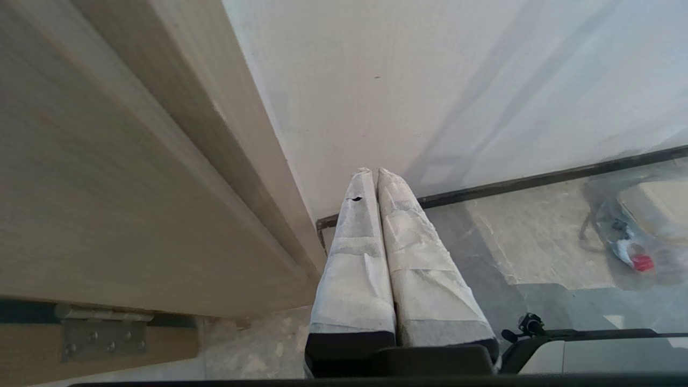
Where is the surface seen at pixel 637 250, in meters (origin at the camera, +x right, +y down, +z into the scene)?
(0.604, 0.106, 0.720)

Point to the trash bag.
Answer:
[644,231]

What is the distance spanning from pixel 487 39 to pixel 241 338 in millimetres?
638

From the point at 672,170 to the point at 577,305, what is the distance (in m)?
0.409

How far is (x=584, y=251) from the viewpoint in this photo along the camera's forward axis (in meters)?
0.727

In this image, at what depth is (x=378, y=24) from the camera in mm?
290

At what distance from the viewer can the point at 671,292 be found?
2.272 ft

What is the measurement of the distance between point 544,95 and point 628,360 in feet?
1.094

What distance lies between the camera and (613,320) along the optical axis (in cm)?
67.6

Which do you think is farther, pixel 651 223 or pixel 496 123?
pixel 651 223

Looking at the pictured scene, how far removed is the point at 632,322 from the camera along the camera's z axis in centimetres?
67.4

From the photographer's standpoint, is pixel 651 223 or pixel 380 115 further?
pixel 651 223

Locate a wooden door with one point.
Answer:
(107, 162)

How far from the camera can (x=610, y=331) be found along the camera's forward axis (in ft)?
1.416

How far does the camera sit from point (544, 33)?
340 mm

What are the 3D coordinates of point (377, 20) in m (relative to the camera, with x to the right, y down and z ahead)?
(0.027, -0.146, 0.285)

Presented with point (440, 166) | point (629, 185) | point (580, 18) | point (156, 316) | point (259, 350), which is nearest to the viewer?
point (580, 18)

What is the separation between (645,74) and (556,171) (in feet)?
1.069

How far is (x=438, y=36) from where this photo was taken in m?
0.316
